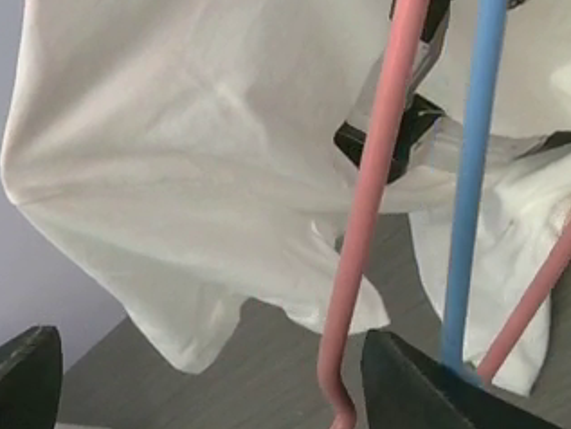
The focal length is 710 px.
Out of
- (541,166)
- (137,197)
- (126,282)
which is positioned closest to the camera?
(137,197)

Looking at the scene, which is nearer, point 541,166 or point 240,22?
point 240,22

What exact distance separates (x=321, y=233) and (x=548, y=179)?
17.4 cm

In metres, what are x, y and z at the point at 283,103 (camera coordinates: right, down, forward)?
(-0.002, -0.059, 0.387)

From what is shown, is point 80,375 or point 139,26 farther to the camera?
point 80,375

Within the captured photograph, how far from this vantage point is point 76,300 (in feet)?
3.062

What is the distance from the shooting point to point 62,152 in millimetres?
343

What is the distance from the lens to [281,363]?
745 millimetres

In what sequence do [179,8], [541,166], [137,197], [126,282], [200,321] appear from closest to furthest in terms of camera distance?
[179,8] < [137,197] < [126,282] < [200,321] < [541,166]

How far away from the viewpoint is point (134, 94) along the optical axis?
34.5 centimetres

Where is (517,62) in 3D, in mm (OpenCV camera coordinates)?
(148, -97, 475)

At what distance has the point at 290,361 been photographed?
0.737 metres

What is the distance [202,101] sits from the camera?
362 millimetres

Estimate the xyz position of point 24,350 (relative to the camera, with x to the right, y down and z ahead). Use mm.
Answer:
(-46, 24, 119)

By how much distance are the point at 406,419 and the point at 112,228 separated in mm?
284

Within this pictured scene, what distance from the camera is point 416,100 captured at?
1.472ft

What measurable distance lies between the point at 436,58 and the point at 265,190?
0.414 feet

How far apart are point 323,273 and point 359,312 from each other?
3.5 cm

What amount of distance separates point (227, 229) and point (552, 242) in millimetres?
240

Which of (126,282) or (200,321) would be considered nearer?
(126,282)

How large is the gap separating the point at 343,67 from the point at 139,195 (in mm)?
134

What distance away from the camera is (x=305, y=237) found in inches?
17.89

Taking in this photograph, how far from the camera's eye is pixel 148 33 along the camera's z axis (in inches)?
13.17
